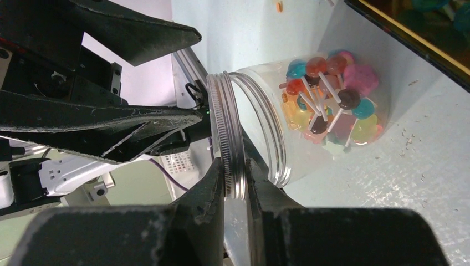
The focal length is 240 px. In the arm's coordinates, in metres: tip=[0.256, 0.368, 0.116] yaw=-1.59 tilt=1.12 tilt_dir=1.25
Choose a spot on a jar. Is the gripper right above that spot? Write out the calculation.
Jar: at (307, 103)
Going straight down, the gripper lands at: (358, 119)
Offset right in the image ≈ 0.001 m
Offset up in the image ≈ 0.029 m
Image right, in the arm's axes = (cos(yaw), sin(yaw)) = (cos(-1.59), sin(-1.59)) = (-0.019, -1.000)
Image up, in the arm's axes = (-sin(yaw), cos(yaw)) = (1.000, -0.019)
Move = offset right · image right + offset up · image up = 0.001 · (-0.019, -1.000) + 0.029 · (1.000, -0.019) = (0.029, -0.002) m
New position = tip + move = (0.256, 0.368) + (0.029, -0.002) = (0.285, 0.366) m
Length of the move = √(0.029² + (-0.002)²) = 0.029 m
Lined up (within 0.02 m)? 0.029 ≥ 0.02, so no
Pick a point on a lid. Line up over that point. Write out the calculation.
Lid: at (227, 137)
Going straight down, the gripper lands at: (358, 119)
Offset right in the image ≈ 0.010 m (as if seen from straight overhead; perspective puts the point's pixel left of the landing spot)
Offset up in the image ≈ 0.028 m (as if seen from straight overhead; perspective puts the point's pixel below the landing spot)
Image right, in the arm's axes = (cos(yaw), sin(yaw)) = (cos(-1.59), sin(-1.59)) = (-0.019, -1.000)
Image up, in the arm's axes = (-sin(yaw), cos(yaw)) = (1.000, -0.019)
Move = offset right · image right + offset up · image up = 0.010 · (-0.019, -1.000) + 0.028 · (1.000, -0.019) = (0.028, -0.011) m
New position = tip + move = (0.256, 0.368) + (0.028, -0.011) = (0.284, 0.357) m
Length of the move = √(0.028² + (-0.011)²) = 0.030 m
Lined up to begin with (within 0.02 m)? 0.030 ≥ 0.02, so no
